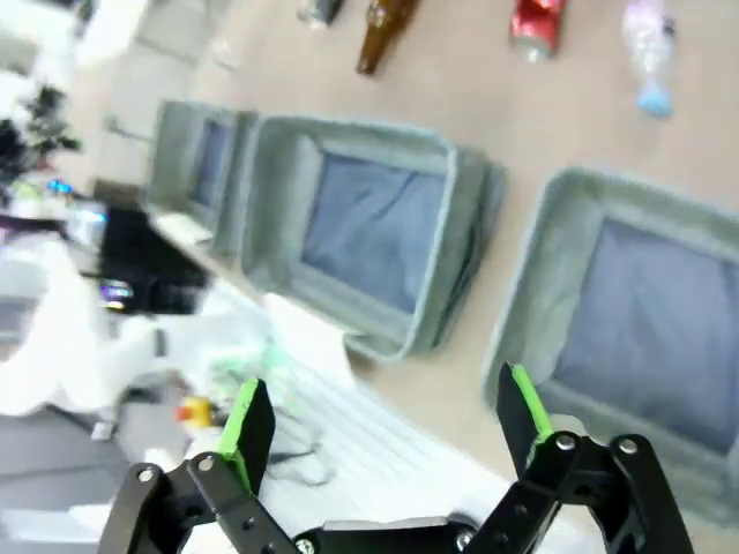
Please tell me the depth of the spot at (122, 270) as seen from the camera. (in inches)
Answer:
87.8 in
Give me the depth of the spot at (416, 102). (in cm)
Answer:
48.8 cm
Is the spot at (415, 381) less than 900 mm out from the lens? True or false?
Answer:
true
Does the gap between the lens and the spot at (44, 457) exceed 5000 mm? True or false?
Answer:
false
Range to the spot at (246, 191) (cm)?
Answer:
51.4 cm
